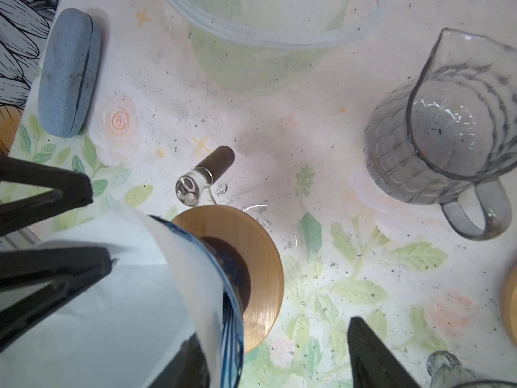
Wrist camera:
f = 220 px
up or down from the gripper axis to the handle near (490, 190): up
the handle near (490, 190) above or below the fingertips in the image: above
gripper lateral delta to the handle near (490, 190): 14 centimetres to the right
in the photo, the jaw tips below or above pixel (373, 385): above
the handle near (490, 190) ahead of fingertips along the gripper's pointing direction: 7 centimetres
